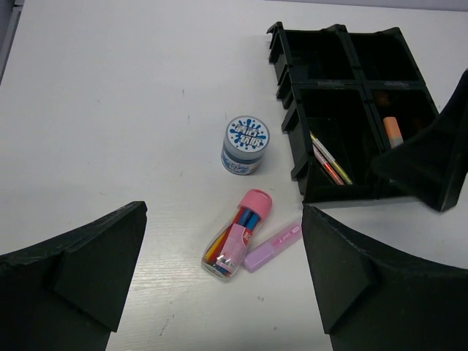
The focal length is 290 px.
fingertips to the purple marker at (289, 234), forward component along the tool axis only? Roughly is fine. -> 0.12 m
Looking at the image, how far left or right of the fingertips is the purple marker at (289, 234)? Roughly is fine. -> Right by 0.08 m
